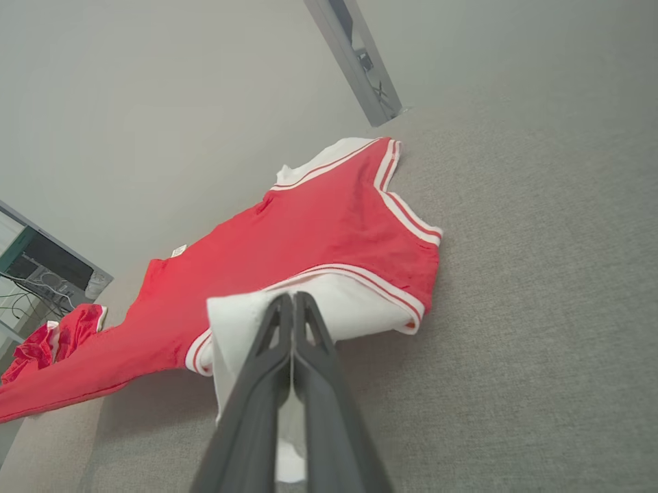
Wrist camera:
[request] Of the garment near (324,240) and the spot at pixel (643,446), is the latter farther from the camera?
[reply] no
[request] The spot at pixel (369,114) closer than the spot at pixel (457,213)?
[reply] no
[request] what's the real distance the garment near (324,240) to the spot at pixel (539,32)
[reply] 62.9 centimeters
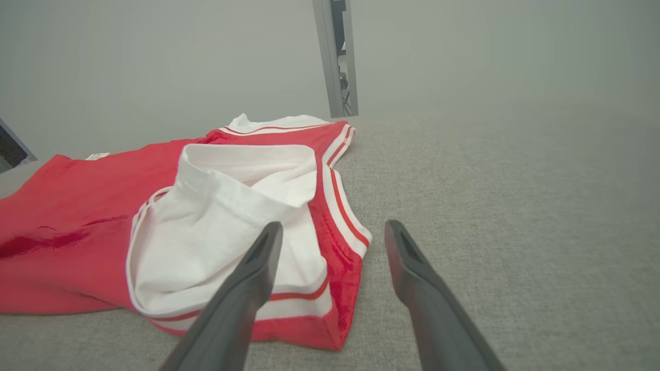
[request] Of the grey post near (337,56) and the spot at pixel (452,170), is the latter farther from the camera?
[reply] no
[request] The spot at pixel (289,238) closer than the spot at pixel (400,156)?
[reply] yes
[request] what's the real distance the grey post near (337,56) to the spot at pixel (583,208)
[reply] 55.2 centimeters
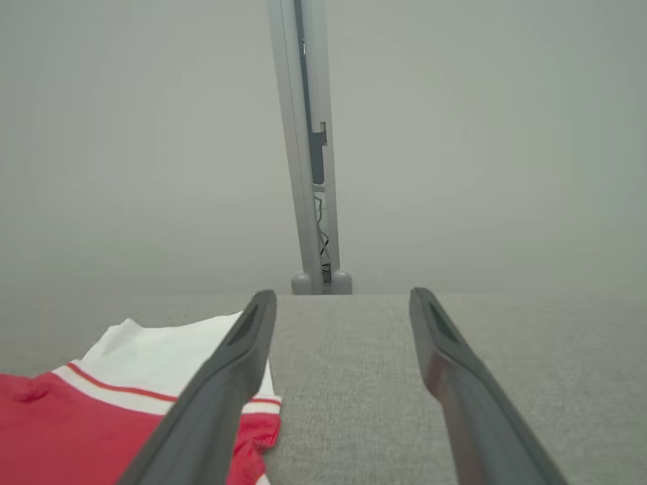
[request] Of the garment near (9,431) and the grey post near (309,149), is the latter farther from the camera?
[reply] yes
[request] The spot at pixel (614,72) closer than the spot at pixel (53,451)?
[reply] no
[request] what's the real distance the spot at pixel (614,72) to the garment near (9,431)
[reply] 73.5 centimeters
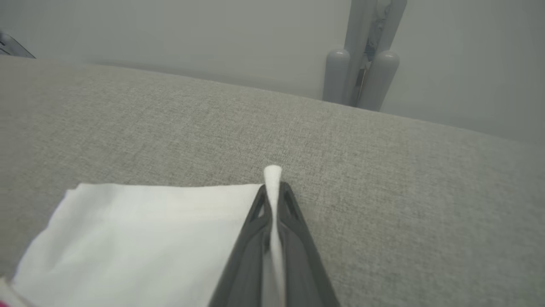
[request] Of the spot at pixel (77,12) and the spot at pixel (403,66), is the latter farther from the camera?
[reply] no
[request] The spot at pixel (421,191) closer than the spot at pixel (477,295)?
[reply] no
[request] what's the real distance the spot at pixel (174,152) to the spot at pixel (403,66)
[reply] 34.8 centimeters
